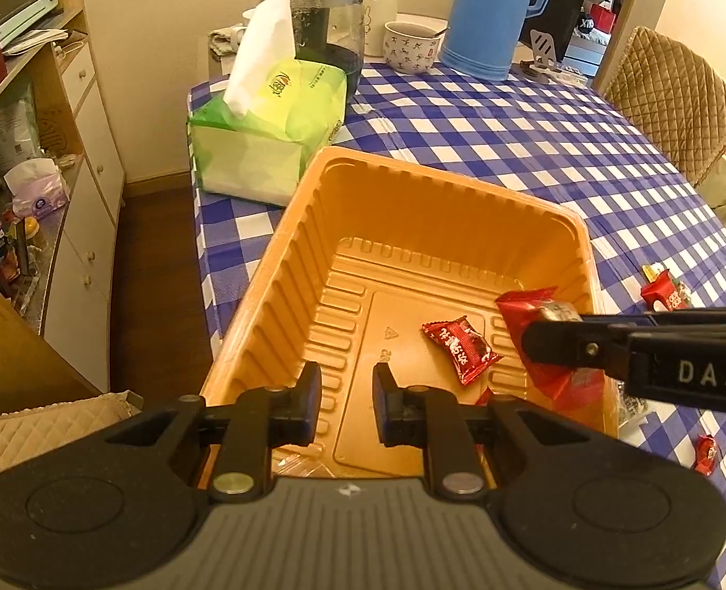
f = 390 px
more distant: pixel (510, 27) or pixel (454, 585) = pixel (510, 27)
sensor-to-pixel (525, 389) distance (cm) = 25.1
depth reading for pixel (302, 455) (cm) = 21.2
